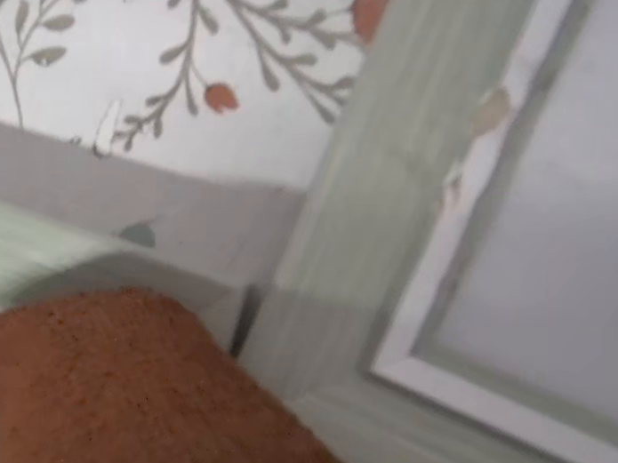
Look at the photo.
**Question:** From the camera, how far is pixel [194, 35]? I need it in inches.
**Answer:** Roughly 4.7 inches.

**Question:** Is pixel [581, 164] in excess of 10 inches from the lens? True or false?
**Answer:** False.

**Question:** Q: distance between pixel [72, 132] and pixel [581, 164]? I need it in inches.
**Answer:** The distance is about 3.3 inches.

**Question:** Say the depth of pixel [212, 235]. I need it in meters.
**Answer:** Maybe 0.116 meters.

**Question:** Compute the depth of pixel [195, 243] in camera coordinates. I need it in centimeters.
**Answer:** That's 11.5 centimeters.

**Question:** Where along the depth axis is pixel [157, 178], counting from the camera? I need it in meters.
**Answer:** It's roughly 0.116 meters from the lens.

